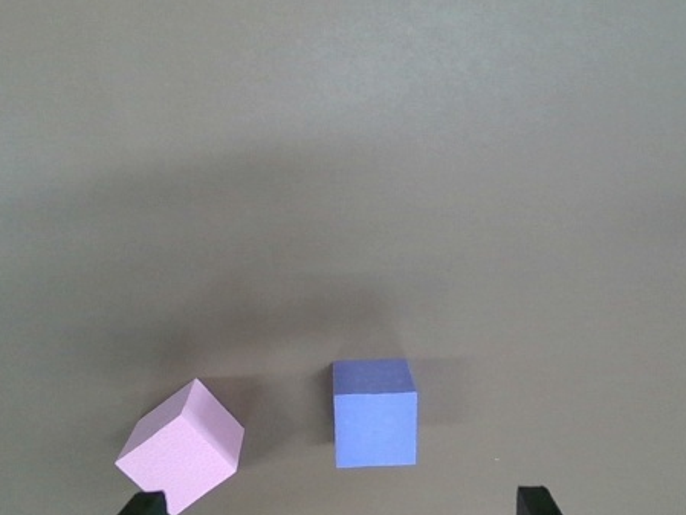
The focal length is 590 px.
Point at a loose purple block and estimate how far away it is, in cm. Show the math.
Position in the image: (375, 411)
Edges: (373, 360), (377, 467)
Size in pixels = sqrt((377 - 373)**2 + (467 - 360)**2) = 107 px
Actual size ~ 8.1 cm
Depth = focal length * actual size / size in pixels = 590 * 8.1 / 107 = 44.7 cm
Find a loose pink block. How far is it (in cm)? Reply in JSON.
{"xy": [182, 448], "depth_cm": 41.4}
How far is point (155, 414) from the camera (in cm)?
45.1
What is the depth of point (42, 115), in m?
0.40
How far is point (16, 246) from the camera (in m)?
0.42
